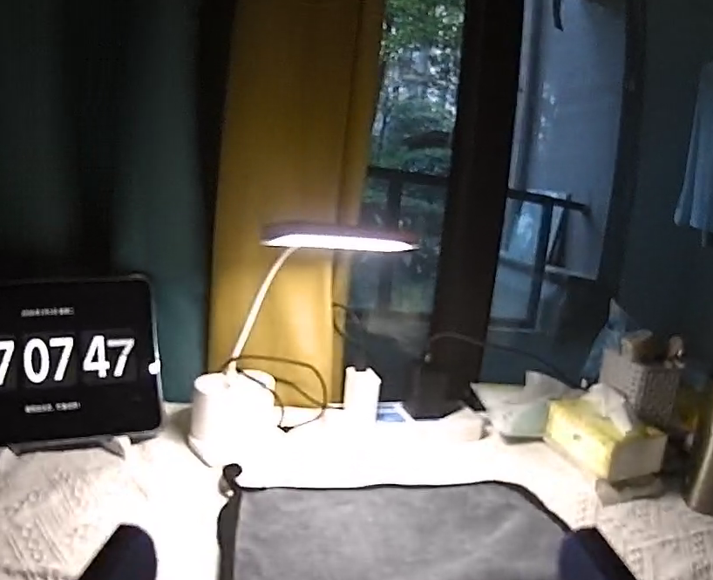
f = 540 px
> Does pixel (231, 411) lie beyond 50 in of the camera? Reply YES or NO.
NO
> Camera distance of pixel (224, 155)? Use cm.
56 cm, roughly.
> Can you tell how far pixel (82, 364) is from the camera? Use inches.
Looks like 21 in.
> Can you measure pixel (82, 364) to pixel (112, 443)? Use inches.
About 4 in apart.
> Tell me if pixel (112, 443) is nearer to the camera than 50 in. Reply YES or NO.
YES
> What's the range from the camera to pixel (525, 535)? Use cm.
42 cm or so.
